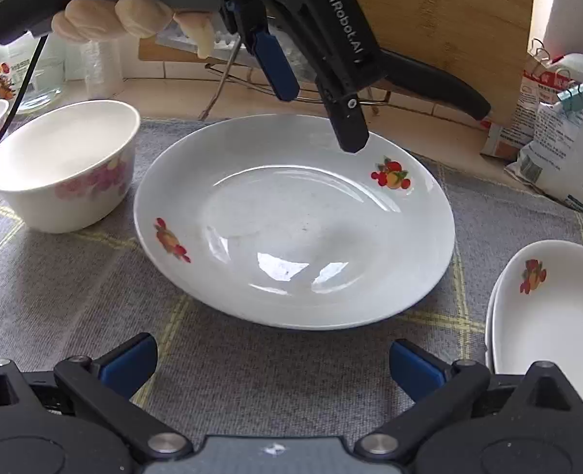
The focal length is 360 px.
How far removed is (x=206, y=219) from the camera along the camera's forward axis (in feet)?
0.704

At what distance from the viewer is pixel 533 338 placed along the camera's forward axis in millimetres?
166

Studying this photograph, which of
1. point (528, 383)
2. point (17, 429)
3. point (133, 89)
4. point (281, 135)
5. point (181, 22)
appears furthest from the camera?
point (133, 89)

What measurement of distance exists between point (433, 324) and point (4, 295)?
0.248 meters

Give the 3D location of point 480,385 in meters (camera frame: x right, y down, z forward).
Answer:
(0.048, 0.036, 0.075)

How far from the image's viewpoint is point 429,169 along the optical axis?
0.936 ft

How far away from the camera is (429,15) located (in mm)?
245

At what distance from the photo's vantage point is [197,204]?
221 mm

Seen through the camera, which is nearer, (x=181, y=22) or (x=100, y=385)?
(x=100, y=385)

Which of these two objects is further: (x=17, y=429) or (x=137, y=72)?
(x=137, y=72)

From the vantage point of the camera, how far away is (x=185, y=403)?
138 mm

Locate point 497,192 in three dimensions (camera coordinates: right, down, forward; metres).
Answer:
(0.182, -0.041, 0.279)

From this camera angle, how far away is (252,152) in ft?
0.833

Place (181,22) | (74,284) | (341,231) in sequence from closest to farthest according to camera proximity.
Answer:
(181,22), (74,284), (341,231)

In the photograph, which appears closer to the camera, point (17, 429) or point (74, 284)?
point (17, 429)

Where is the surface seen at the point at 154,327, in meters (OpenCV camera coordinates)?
(-0.067, 0.044, 0.163)

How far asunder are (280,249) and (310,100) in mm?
206

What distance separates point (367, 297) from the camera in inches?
6.69

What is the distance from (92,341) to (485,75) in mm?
345

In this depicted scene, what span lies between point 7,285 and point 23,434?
175 millimetres

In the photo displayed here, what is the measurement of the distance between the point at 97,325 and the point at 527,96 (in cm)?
40.8

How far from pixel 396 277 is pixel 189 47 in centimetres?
26.7

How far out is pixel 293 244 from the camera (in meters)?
0.206
